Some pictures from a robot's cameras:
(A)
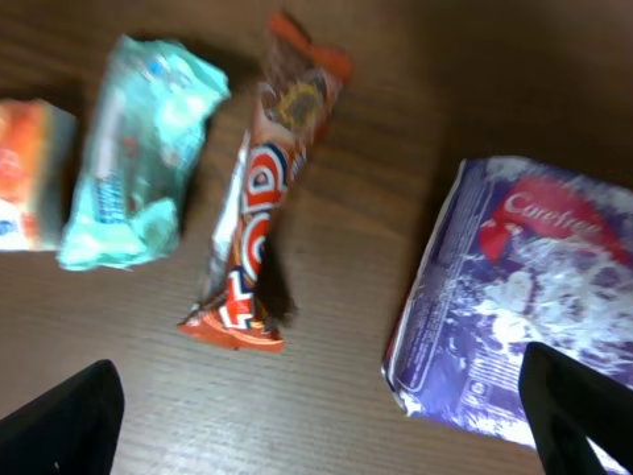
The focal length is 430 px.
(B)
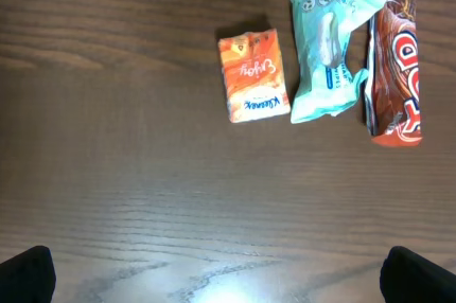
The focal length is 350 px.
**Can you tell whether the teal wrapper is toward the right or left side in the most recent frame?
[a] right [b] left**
a

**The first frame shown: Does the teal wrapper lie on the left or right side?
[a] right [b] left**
b

